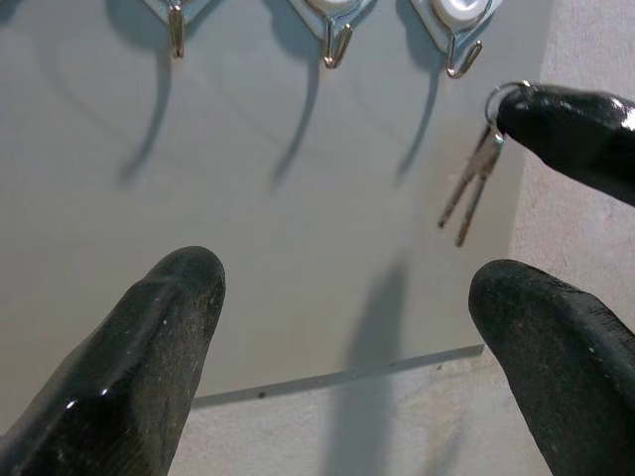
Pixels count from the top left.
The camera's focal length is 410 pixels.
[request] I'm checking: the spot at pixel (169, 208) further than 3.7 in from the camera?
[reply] yes
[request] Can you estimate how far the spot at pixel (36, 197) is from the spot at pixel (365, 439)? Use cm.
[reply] 23
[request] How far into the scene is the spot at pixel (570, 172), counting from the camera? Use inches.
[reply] 6
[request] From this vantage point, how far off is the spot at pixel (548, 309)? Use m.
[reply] 0.07
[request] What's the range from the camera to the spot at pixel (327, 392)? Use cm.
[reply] 23
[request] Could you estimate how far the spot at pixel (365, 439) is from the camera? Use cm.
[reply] 26
